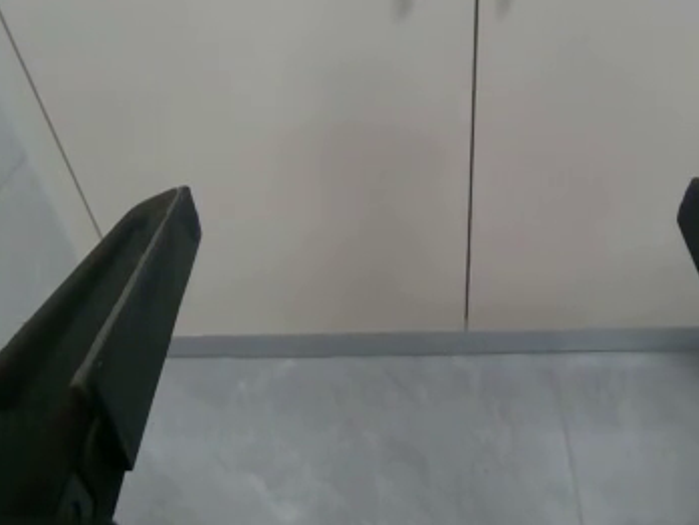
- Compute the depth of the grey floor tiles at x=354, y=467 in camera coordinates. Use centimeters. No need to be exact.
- Roughly 80 cm.
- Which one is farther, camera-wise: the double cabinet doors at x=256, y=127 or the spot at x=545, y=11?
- The double cabinet doors at x=256, y=127.
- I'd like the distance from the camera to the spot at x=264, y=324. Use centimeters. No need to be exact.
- Roughly 81 cm.
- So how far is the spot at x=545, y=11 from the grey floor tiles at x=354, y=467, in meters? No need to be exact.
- Roughly 0.56 m.
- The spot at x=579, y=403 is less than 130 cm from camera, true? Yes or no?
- Yes.
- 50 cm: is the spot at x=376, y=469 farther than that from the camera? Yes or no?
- Yes.
